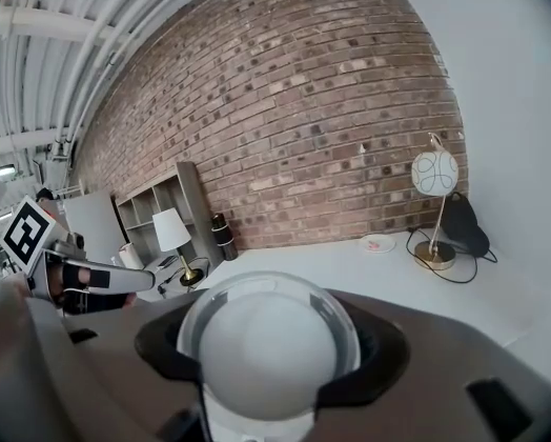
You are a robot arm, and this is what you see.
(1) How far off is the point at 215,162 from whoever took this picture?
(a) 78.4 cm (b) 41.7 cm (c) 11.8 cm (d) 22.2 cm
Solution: a
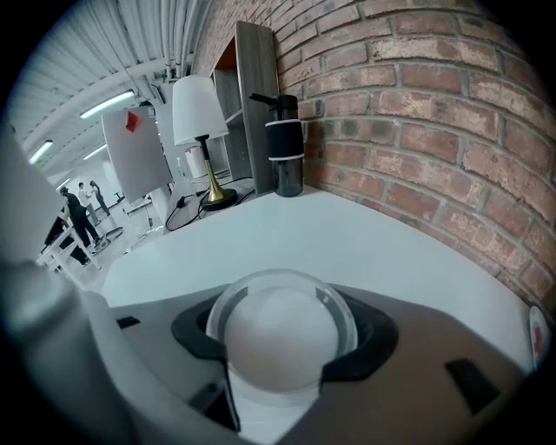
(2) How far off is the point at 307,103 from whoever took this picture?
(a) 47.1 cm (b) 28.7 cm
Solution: b
